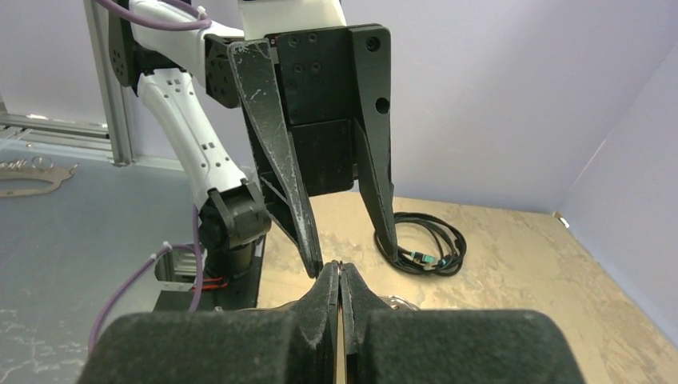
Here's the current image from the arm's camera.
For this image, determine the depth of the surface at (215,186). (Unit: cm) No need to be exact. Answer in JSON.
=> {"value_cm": 44}
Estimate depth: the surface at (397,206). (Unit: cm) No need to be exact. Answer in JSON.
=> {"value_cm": 78}
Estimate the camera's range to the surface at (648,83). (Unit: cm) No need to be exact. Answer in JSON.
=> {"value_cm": 72}
